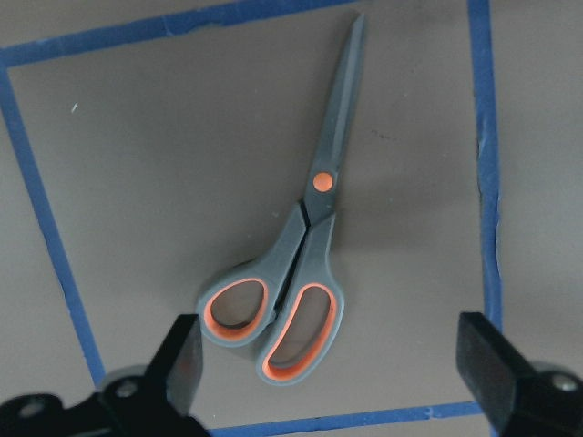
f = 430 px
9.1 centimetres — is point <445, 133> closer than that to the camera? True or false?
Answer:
false
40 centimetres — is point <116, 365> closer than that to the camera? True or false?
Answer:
true
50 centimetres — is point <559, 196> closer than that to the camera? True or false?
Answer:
true
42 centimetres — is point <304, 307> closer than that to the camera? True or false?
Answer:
true
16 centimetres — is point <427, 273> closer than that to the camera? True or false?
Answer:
false
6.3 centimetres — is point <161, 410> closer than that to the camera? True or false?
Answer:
false
